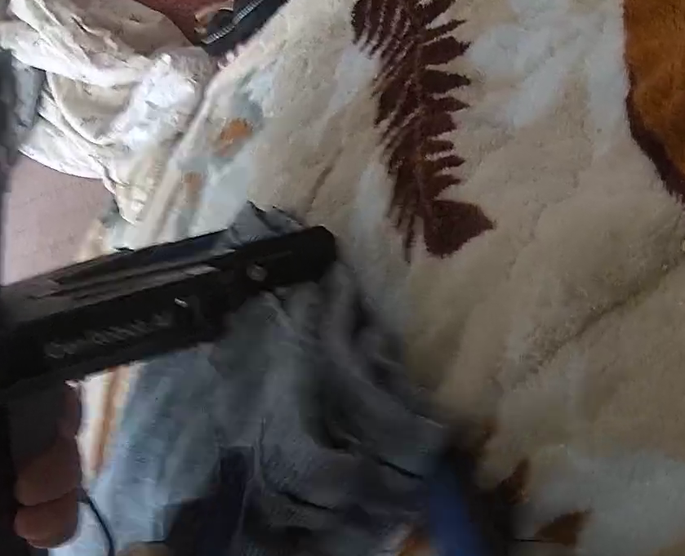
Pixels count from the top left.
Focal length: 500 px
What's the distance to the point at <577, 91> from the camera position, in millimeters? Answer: Its depth is about 134 mm.
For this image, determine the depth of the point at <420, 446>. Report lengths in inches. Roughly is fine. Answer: Roughly 4 in.
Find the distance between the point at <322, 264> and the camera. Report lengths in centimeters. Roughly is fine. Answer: I'd estimate 18 cm.
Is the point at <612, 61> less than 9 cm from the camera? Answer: Nope.
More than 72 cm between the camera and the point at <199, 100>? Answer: Nope.
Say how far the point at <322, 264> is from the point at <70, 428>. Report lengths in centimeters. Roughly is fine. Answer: Somewhere around 11 cm.
